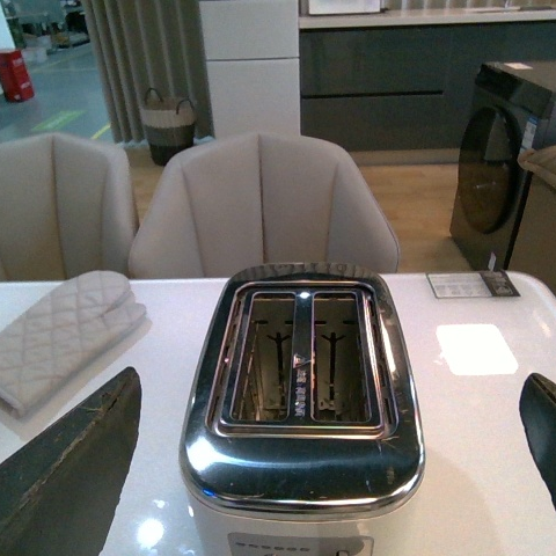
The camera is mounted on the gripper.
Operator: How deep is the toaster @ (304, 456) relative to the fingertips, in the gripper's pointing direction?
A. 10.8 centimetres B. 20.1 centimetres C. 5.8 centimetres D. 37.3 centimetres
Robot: A. 10.8 centimetres
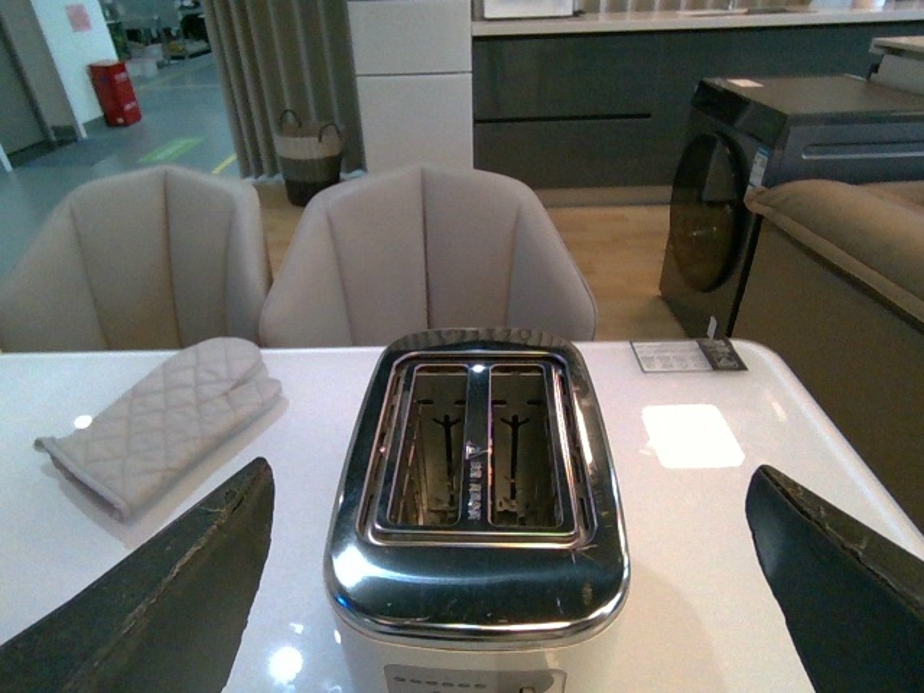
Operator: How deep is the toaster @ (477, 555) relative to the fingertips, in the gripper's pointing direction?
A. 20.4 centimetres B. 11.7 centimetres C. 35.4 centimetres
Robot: B. 11.7 centimetres
